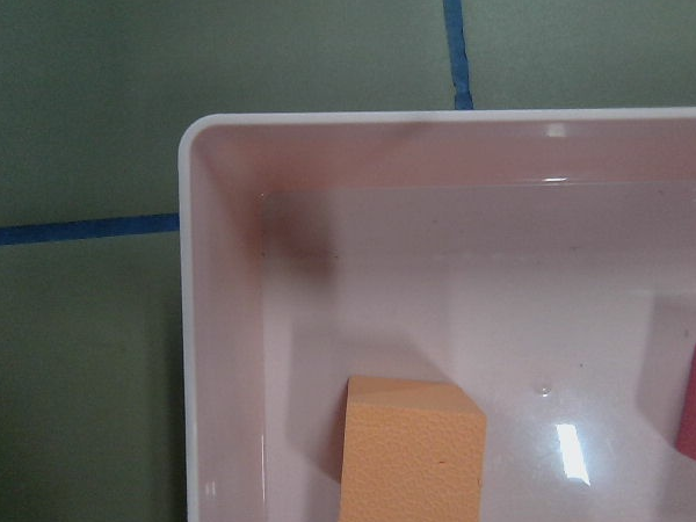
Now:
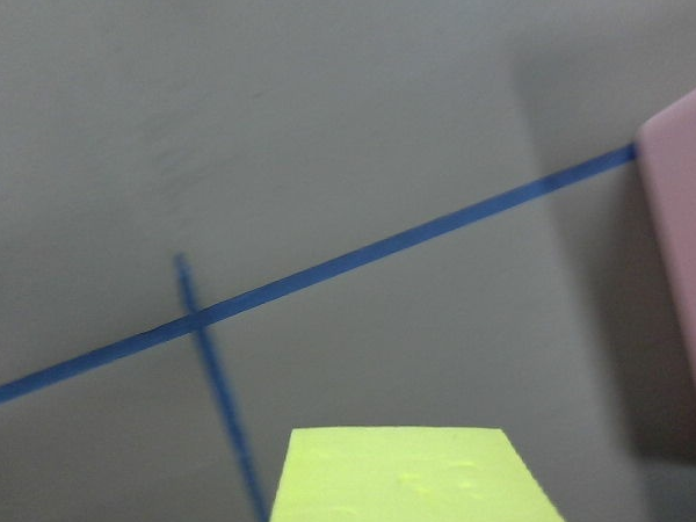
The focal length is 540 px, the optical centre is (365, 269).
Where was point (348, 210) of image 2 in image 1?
out of view
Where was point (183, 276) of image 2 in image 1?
out of view
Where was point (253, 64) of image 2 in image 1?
out of view
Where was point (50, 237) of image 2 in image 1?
out of view
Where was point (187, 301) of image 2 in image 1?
out of view
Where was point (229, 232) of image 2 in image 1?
out of view
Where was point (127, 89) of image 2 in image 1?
out of view
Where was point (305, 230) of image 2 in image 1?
out of view
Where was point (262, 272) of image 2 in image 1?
out of view
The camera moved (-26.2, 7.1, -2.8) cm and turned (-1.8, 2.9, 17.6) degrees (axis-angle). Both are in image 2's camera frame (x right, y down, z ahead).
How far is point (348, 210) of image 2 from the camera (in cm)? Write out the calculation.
Same point in image 1: out of view, so can't triangulate
Estimated depth ≈ 31.2 cm
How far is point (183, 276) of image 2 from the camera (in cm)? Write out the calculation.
Same point in image 1: out of view, so can't triangulate
Estimated depth ≈ 30.6 cm
